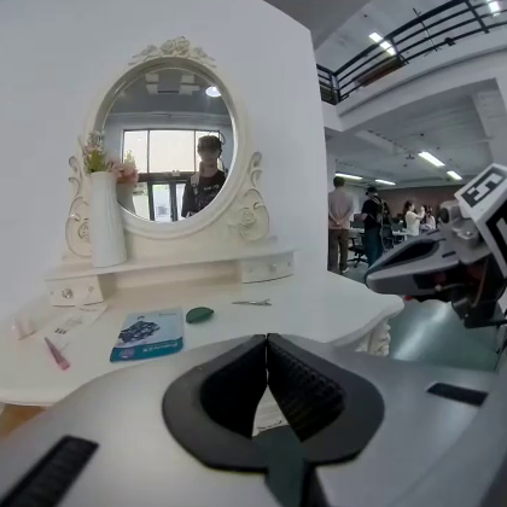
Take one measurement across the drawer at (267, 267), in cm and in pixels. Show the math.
Actual size ≈ 17.0 cm
Edge pixels: (239, 272), (293, 263)
Size in pixels = √((293 - 239)² + (272 - 263)²) = 55 px
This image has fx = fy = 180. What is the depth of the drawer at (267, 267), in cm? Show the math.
Distance from the camera = focal length × actual size / size in pixels = 180 × 17.0 / 55 = 55.6 cm
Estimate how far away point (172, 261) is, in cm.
44.6
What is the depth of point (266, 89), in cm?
57.3
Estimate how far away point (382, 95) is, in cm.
194.7
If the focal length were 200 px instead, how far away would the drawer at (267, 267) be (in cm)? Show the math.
Distance from the camera = focal length × actual size / size in pixels = 200 × 17.0 / 55 = 61.8 cm
